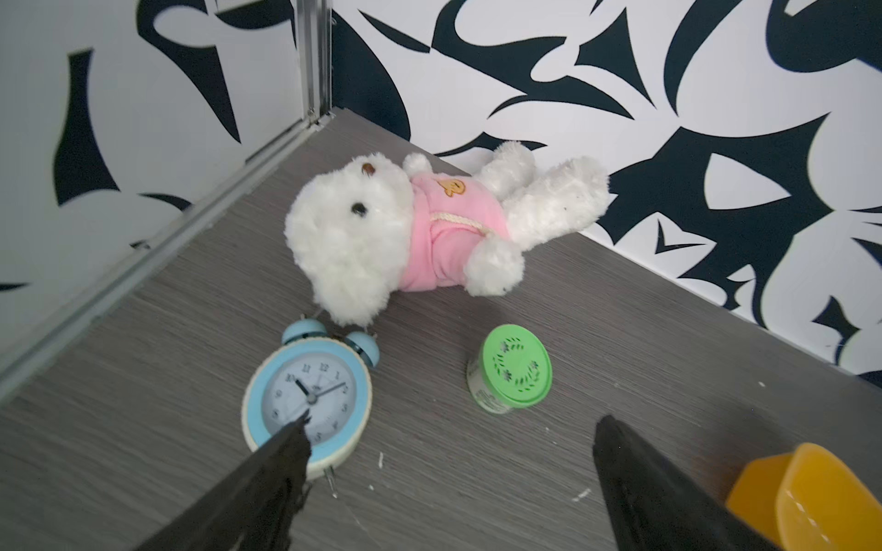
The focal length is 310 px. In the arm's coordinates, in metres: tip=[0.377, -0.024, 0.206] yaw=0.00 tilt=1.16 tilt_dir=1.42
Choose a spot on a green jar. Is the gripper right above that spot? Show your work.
Green jar: pixel (513, 377)
Spot straight below the gripper: (370, 491)
Offset right in the picture ≈ 0.106 m
Offset up in the picture ≈ 0.076 m
Picture right, in the arm's axes = (cos(yaw), sin(yaw)) = (cos(0.00), sin(0.00)) = (1.000, 0.000)
Picture up, in the arm's axes = (-sin(yaw), cos(yaw)) = (0.000, 1.000)
Move = offset right × picture right + offset up × picture up = 0.106 × (1.000, 0.000) + 0.076 × (0.000, 1.000) = (0.106, 0.076) m
Goal = tip + move = (0.377, -0.024) + (0.106, 0.076) = (0.483, 0.052) m
Length of the move = √(0.106² + 0.076²) = 0.130 m
Lined up (within 0.02 m)? 0.130 ≥ 0.02, so no
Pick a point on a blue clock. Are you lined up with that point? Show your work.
Blue clock: pixel (309, 396)
Spot straight below the gripper: (370, 491)
Offset right in the picture ≈ -0.054 m
Offset up in the picture ≈ 0.043 m
Picture right, in the arm's axes = (cos(yaw), sin(yaw)) = (cos(0.00), sin(0.00)) = (1.000, 0.000)
Picture up, in the arm's axes = (-sin(yaw), cos(yaw)) = (0.000, 1.000)
Move = offset right × picture right + offset up × picture up = -0.054 × (1.000, 0.000) + 0.043 × (0.000, 1.000) = (-0.054, 0.043) m
Goal = tip + move = (0.377, -0.024) + (-0.054, 0.043) = (0.323, 0.019) m
Length of the move = √((-0.054)² + 0.043²) = 0.069 m
Lined up (within 0.02 m)? 0.069 ≥ 0.02, so no
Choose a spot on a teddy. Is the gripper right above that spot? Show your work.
Teddy: pixel (382, 228)
Spot straight below the gripper: (370, 491)
Offset right in the picture ≈ -0.027 m (as if seen from straight overhead; perspective puts the point's pixel right of the landing spot)
Offset up in the picture ≈ 0.159 m
Picture right, in the arm's axes = (cos(yaw), sin(yaw)) = (cos(0.00), sin(0.00)) = (1.000, 0.000)
Picture up, in the arm's axes = (-sin(yaw), cos(yaw)) = (0.000, 1.000)
Move = offset right × picture right + offset up × picture up = -0.027 × (1.000, 0.000) + 0.159 × (0.000, 1.000) = (-0.027, 0.159) m
Goal = tip + move = (0.377, -0.024) + (-0.027, 0.159) = (0.350, 0.135) m
Length of the move = √((-0.027)² + 0.159²) = 0.161 m
Lined up (within 0.02 m)? 0.161 ≥ 0.02, so no
